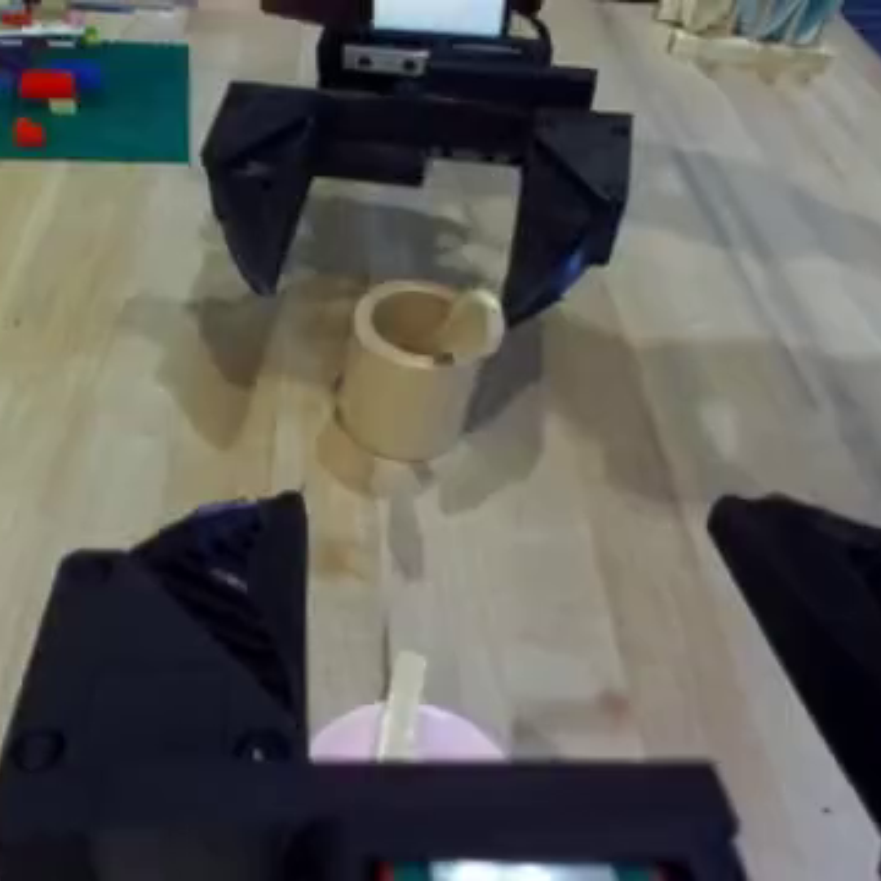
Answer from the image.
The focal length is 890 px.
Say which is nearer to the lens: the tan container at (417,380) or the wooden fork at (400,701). the wooden fork
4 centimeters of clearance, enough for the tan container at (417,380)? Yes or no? no
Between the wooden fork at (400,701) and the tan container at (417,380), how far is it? 0.130 meters
